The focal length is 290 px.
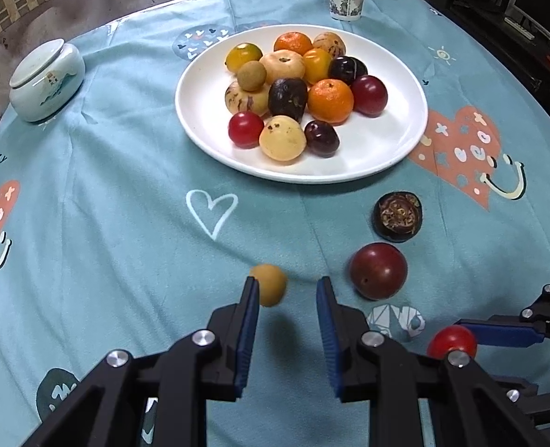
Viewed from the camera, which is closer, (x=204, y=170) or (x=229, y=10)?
(x=204, y=170)

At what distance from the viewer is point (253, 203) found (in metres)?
0.231

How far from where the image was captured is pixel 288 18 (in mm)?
368

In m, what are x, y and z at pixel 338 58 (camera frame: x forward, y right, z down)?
(0.248, 0.062, -0.165)

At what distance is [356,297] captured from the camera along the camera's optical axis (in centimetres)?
19.7

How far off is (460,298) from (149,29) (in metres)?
0.581

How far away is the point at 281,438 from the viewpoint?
0.152m

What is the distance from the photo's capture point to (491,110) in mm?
272

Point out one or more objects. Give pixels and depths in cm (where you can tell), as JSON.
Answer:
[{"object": "dark brown fruit", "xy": [397, 216], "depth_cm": 20.3}, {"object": "red fruit", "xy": [452, 341], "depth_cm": 12.3}, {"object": "lidded ceramic jar", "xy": [45, 80]}, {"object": "white plate", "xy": [379, 163], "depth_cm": 20.9}, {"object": "dark red plum", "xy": [378, 271], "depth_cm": 17.4}, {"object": "small tan round fruit", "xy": [271, 284], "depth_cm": 16.5}]

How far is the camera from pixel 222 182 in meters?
0.241

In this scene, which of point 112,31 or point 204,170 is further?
point 112,31

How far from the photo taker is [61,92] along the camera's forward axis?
0.957ft

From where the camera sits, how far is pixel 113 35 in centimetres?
39.2

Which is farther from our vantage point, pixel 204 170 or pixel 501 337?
pixel 204 170

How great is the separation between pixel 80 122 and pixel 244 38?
234 millimetres

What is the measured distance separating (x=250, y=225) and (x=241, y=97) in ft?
0.377

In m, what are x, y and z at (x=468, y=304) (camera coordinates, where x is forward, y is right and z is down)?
(0.187, 0.155, 0.068)

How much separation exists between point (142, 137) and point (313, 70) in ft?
0.632
